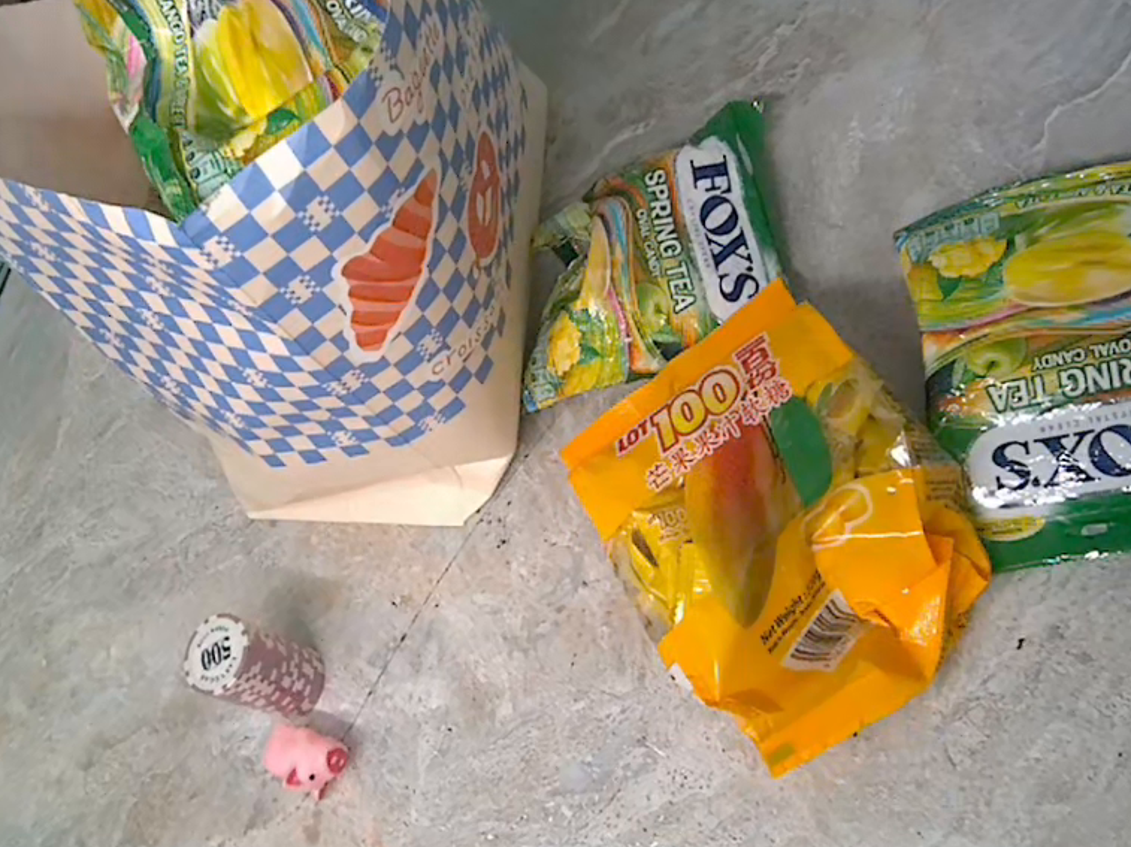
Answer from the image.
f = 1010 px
A person stands in front of the camera, facing it. Which of their hands, left or right, is nearer to the orange-yellow plastic bag @ <767, 499>?
A. right B. left
Answer: B
If this photo were printed on thin paper and viewed from the back against a light, which side would the orange-yellow plastic bag @ <767, 499> be on, left or right?
A. right B. left
Answer: B
